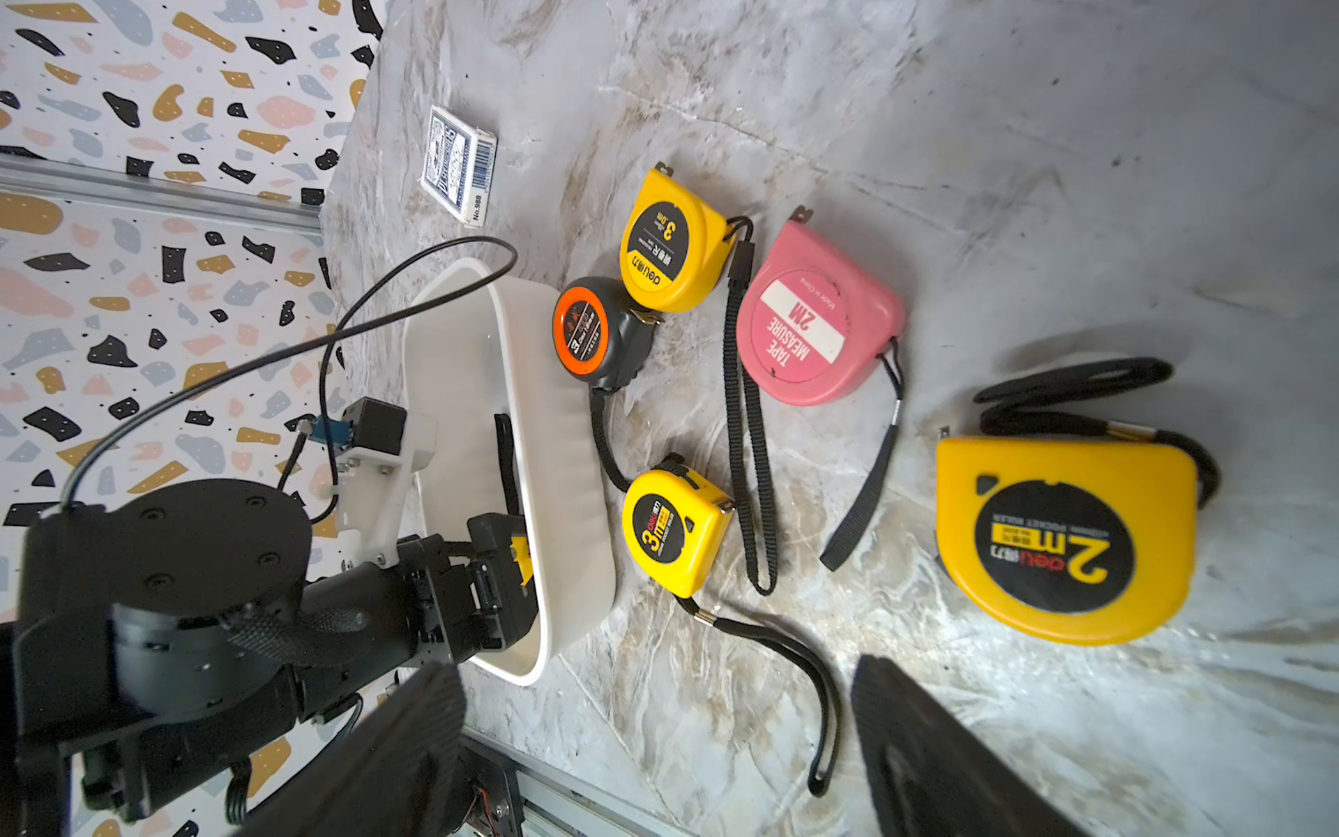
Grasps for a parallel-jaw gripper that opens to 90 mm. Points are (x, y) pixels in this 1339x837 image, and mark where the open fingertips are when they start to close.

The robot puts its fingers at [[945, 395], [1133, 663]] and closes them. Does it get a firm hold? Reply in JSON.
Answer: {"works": true}

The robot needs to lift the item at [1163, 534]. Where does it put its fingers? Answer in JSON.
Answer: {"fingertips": [[914, 501], [1253, 554]]}

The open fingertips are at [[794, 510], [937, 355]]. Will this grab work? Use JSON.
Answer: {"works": false, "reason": "slips"}

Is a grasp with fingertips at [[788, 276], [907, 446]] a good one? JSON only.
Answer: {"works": false, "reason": "finger_hits_object"}

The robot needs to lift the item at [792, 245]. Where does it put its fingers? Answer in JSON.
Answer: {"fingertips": [[777, 422], [922, 264]]}

